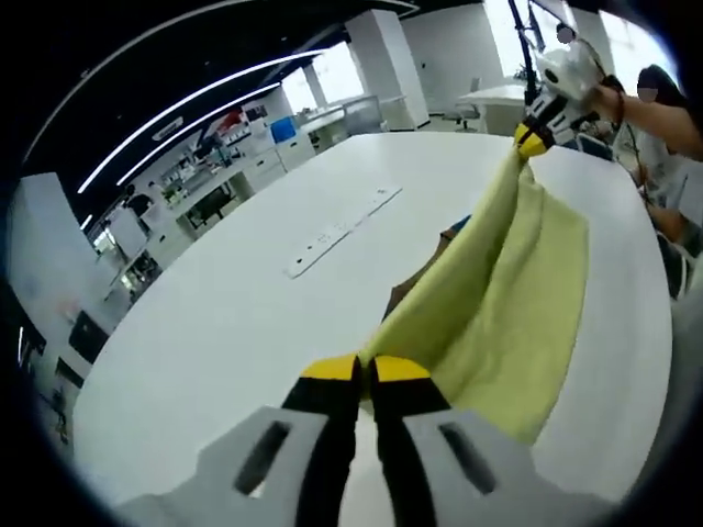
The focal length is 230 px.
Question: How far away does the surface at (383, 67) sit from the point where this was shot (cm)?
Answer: About 319.0 cm.

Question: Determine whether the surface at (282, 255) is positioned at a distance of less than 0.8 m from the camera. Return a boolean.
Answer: True

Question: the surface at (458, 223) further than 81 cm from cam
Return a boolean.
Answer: False

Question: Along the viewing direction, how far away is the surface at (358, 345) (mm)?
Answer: About 246 mm.

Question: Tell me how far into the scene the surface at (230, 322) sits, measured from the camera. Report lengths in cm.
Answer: About 33.6 cm.

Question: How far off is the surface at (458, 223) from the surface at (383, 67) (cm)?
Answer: About 450.6 cm.

